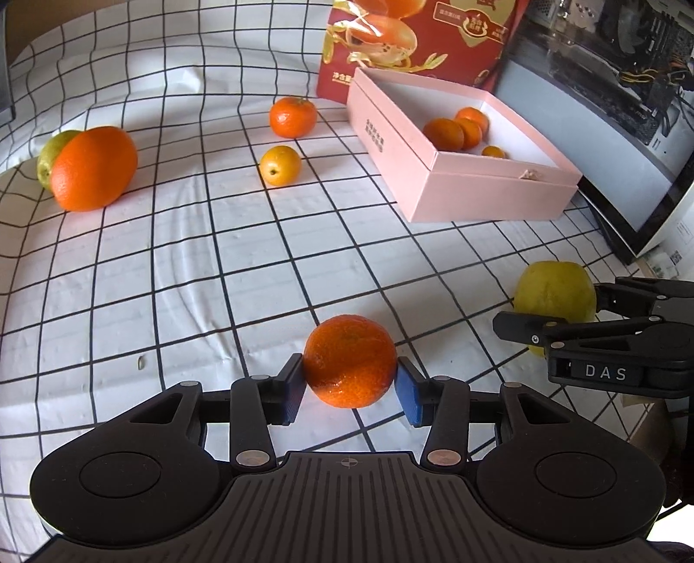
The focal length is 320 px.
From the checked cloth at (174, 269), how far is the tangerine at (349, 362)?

About 13.7 cm.

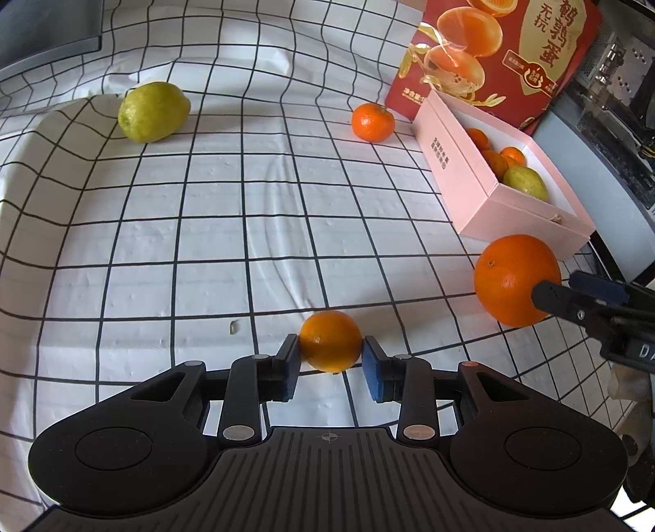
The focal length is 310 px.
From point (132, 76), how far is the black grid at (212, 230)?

About 25.1 cm.

